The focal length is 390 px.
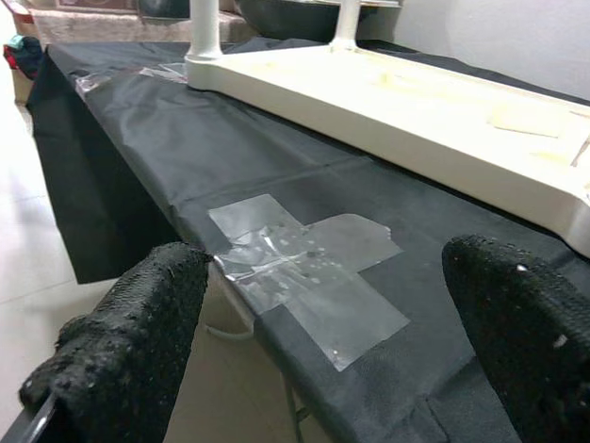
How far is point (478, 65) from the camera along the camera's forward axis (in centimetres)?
93.4

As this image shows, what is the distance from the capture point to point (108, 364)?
0.057 meters

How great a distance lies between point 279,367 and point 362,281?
7.5 centimetres

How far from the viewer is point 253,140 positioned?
0.408 meters

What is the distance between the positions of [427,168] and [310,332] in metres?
0.233

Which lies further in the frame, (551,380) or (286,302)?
(286,302)

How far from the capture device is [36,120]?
729 millimetres

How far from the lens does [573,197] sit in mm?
295

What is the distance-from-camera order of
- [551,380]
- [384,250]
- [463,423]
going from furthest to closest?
[384,250] → [463,423] → [551,380]

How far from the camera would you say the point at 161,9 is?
1.041 meters

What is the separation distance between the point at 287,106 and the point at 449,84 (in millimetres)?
288

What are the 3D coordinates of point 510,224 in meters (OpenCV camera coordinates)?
(0.180, 0.003, 0.317)

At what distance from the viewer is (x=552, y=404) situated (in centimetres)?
6.3

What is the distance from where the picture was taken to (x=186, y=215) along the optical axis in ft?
0.936

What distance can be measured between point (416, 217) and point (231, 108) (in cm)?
28.6

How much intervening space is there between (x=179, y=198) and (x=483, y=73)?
81.3 centimetres

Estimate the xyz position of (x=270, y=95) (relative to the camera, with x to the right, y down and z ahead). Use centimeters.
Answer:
(-2.9, -15.5, 47.4)

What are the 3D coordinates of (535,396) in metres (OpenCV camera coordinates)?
(0.042, 0.031, 0.067)

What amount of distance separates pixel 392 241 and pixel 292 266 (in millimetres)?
80

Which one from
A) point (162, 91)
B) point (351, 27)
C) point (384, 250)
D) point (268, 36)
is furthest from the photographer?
point (268, 36)

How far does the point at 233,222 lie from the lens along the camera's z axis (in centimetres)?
28.0

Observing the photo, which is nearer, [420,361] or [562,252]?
[420,361]

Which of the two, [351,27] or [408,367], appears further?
[351,27]
